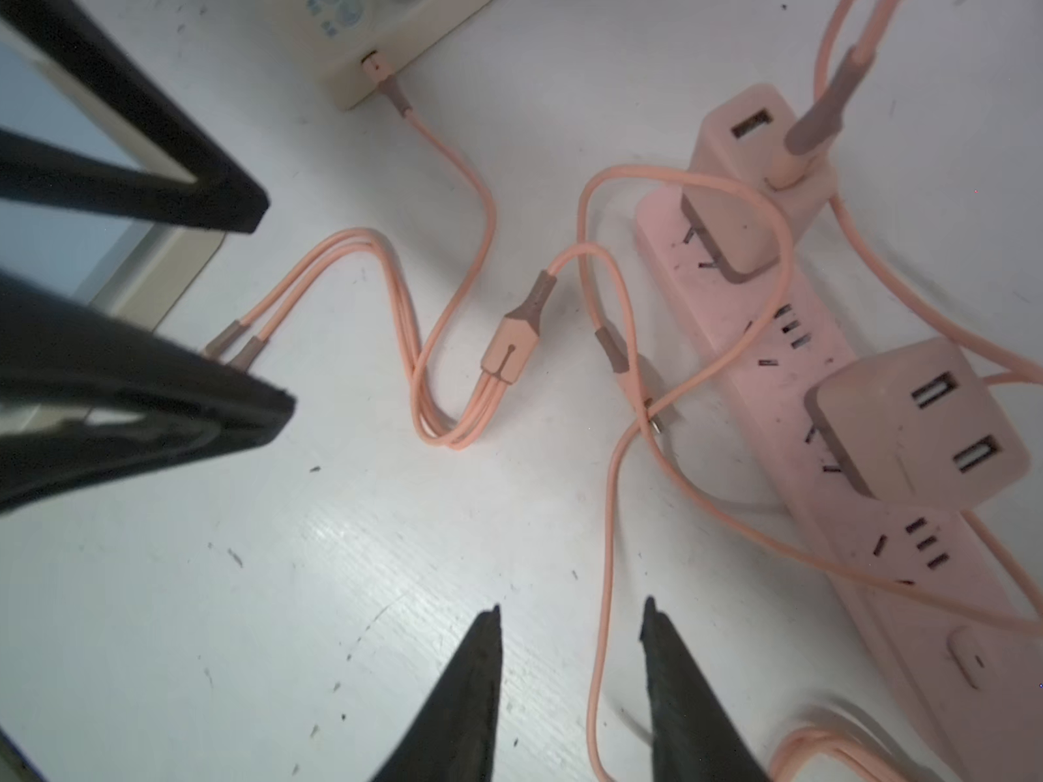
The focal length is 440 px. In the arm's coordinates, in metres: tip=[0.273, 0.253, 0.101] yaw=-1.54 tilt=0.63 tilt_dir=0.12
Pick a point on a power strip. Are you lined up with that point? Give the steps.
Power strip: pixel (774, 407)
Where the gripper would land if it went straight down: (584, 554)
Gap right in the image ≈ 0.072 m
Gap up in the image ≈ 0.055 m
Image right, in the arm's axes = (cos(yaw), sin(yaw)) = (cos(-1.54), sin(-1.54)) = (0.031, -1.000)
Image up, in the arm's axes = (-sin(yaw), cos(yaw)) = (1.000, 0.031)
Move = gap right * image right + gap up * image up = 0.072 * (0.031, -1.000) + 0.055 * (1.000, 0.031) = (0.057, -0.070) m
Target = tip + move = (0.273, 0.253) + (0.057, -0.070) = (0.330, 0.183) m
Distance to move = sqrt(0.057^2 + (-0.070)^2) = 0.090 m
Lined up (within 0.02 m)? 0.090 >= 0.02, so no
